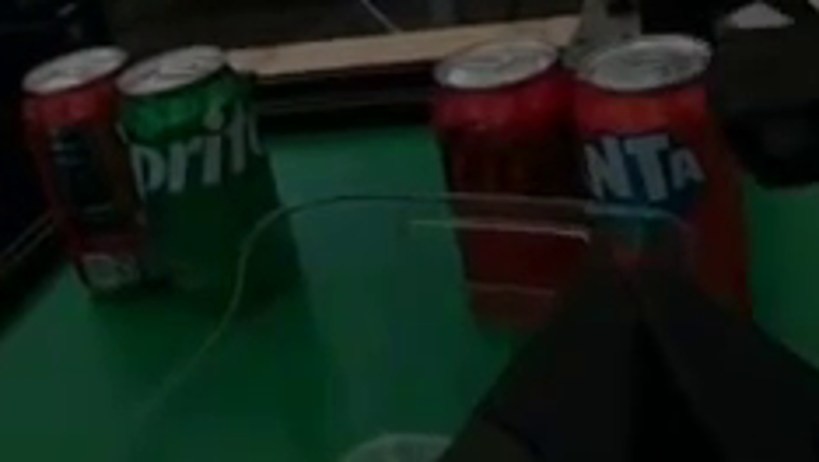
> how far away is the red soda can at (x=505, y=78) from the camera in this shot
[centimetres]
It's 48.2 cm away.
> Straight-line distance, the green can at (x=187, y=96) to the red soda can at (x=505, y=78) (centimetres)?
Straight line: 16.6 cm.
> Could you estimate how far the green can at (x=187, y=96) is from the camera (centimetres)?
The camera is 54.6 cm from the green can at (x=187, y=96).
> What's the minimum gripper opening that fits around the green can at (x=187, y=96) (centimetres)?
The green can at (x=187, y=96): about 6.3 cm.
